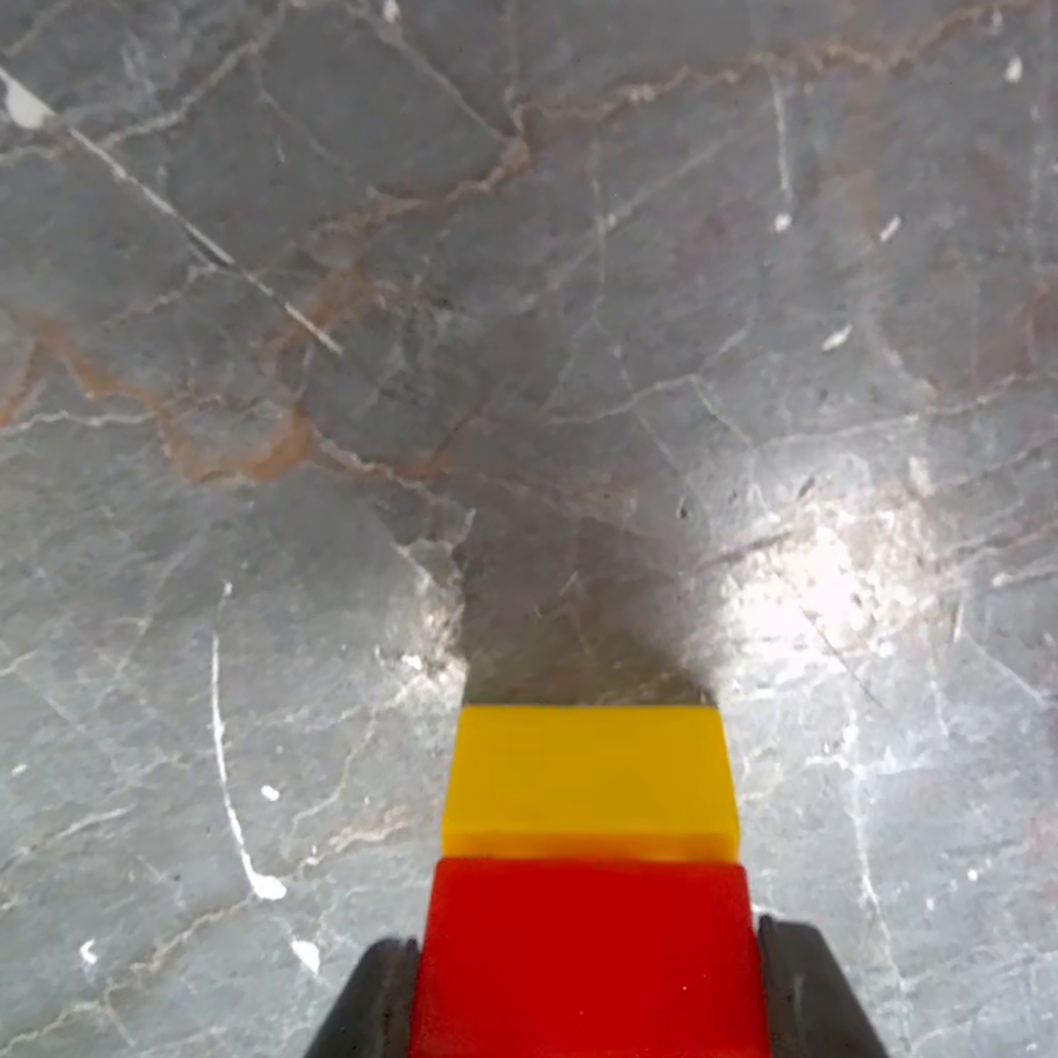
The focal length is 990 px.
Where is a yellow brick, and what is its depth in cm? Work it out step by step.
Location: (578, 784)
Edge pixels: (450, 779), (732, 786)
Apparent size = √((732 − 450)² + (786 − 779)²) = 282 px
Real size ≈ 3.0 cm
Distance from the camera = focal length × real size / apparent size = 990 × 3.0 / 282 = 10.5 cm
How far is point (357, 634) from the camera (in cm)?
11.5
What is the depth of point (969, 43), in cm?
9.1
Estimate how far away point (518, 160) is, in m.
0.094
